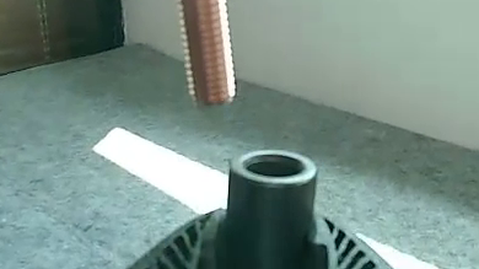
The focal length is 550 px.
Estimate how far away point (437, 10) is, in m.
0.486
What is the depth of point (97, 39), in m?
0.767
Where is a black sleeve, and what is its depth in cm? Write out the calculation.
Position in the image: (270, 232)
Edge pixels: (225, 240), (314, 243)
Size in pixels = sqrt((314 - 225)^2 + (243 - 240)^2) = 89 px
Physical size ≈ 1.9 cm
Distance from the camera = focal length * physical size / size in pixels = 550 * 1.9 / 89 = 11.7 cm
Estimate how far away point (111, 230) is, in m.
0.384
